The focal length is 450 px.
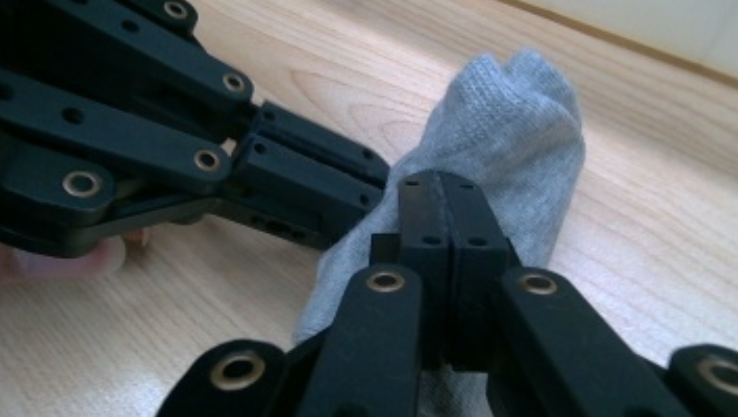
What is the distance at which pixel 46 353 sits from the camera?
5.00 inches

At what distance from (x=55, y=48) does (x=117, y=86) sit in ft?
0.043

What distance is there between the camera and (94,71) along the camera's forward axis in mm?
103

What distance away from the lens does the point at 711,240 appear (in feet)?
0.391

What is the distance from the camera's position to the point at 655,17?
14.4 centimetres

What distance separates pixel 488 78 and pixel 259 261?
8.3cm

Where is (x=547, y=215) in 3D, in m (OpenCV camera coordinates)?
(0.037, 0.002, 0.092)

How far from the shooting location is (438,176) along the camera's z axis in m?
0.094

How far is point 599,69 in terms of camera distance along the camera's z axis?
0.515ft

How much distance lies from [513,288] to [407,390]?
25 millimetres

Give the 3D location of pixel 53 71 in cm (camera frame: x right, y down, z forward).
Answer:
(-7.0, -3.0, 10.3)

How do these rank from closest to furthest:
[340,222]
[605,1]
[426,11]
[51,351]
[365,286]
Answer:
[365,286], [340,222], [51,351], [605,1], [426,11]

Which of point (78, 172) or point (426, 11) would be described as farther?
point (426, 11)

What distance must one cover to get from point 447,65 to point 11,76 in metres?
0.129

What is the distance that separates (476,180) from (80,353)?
113mm

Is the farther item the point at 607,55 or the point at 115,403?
the point at 607,55

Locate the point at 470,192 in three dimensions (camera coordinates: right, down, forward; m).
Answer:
(0.019, -0.003, 0.085)

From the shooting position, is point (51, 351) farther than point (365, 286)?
Yes

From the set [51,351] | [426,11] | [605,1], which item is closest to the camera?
[51,351]

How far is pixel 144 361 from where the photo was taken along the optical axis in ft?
0.401

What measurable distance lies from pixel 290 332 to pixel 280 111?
0.058 metres

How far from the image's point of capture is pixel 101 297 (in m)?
0.134

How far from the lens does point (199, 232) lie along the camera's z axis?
0.141m
